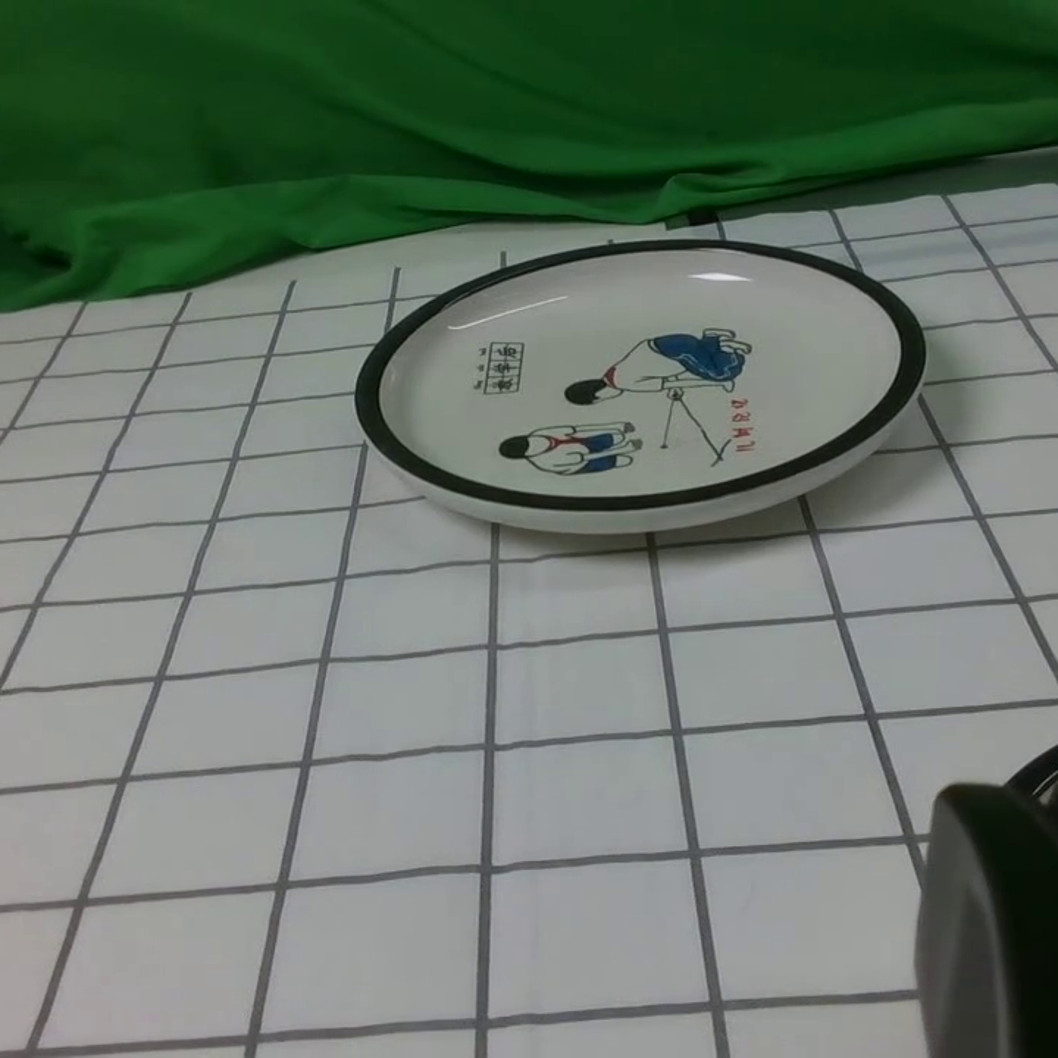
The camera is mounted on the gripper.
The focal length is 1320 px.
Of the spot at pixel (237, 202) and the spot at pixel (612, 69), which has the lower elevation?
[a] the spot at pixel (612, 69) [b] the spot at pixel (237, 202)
[b]
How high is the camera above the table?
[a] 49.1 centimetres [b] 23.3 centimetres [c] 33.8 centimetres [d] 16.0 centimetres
[b]
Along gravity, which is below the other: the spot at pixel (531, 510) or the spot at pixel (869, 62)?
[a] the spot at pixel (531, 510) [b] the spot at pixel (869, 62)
[a]
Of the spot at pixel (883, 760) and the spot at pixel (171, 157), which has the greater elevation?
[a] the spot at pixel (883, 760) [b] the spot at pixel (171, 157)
[b]
